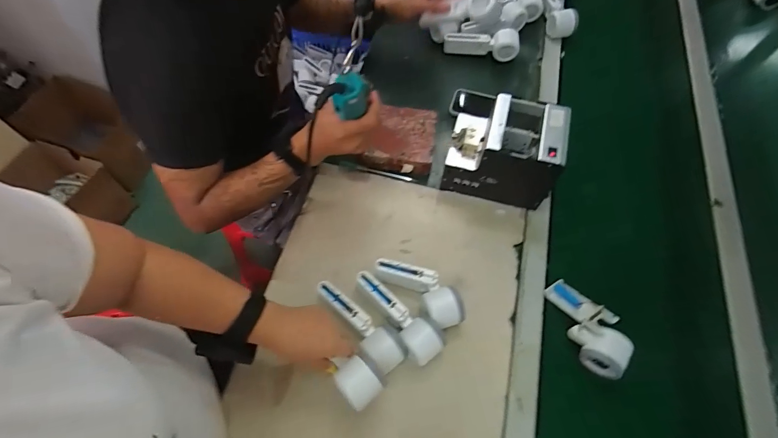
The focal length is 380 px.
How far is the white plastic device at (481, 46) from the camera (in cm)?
87.7
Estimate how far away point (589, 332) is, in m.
0.564
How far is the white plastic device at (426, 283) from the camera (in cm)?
61.8
